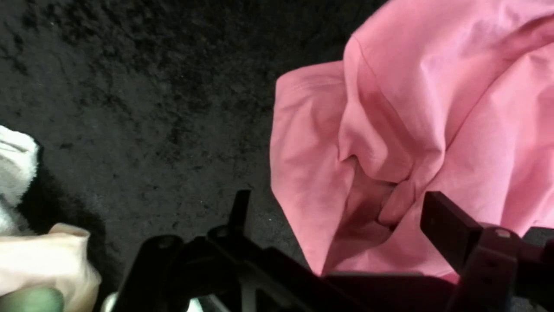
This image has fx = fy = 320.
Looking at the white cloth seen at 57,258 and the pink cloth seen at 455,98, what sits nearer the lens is the pink cloth.
